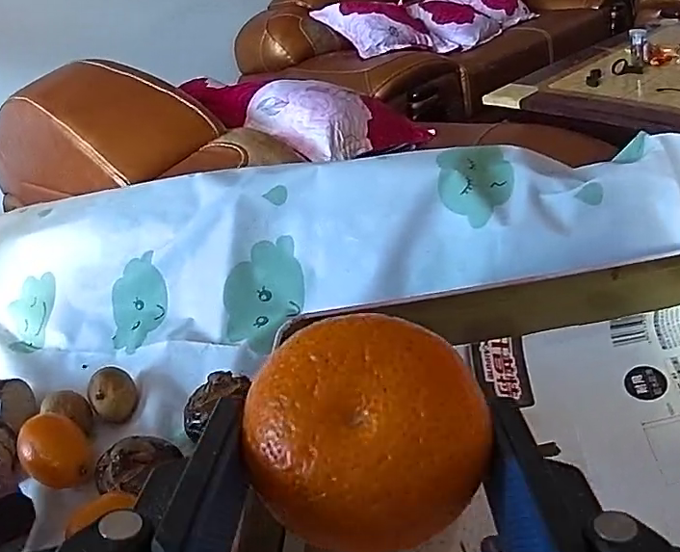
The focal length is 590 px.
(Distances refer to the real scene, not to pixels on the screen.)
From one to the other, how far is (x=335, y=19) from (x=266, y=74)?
0.384m

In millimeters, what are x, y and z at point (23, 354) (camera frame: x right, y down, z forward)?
(-210, 53, 351)

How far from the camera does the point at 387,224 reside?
0.982 ft

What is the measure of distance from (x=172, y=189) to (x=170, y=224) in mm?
31

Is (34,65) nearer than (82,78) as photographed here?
No

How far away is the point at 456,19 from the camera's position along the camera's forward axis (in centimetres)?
248.3

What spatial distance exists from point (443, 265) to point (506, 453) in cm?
19.6

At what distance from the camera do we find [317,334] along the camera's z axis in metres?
0.110

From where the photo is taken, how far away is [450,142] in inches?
59.65

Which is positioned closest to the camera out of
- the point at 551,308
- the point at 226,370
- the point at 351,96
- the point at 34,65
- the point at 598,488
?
the point at 598,488

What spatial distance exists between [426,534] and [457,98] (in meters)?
2.279

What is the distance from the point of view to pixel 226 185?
1.123 feet

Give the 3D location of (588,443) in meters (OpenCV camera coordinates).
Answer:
(0.096, 0.066, 0.209)

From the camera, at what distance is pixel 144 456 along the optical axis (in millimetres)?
231

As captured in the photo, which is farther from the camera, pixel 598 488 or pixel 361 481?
pixel 598 488

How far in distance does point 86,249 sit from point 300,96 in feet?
3.562

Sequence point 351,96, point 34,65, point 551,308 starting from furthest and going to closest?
point 34,65
point 351,96
point 551,308

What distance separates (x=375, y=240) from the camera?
11.82 inches

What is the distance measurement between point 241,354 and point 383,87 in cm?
184.2

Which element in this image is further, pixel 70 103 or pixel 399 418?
pixel 70 103

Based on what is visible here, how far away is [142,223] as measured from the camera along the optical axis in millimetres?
360

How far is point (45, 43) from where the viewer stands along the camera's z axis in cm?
204.8

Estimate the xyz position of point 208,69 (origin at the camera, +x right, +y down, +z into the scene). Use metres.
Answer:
(-0.609, -0.941, 2.558)
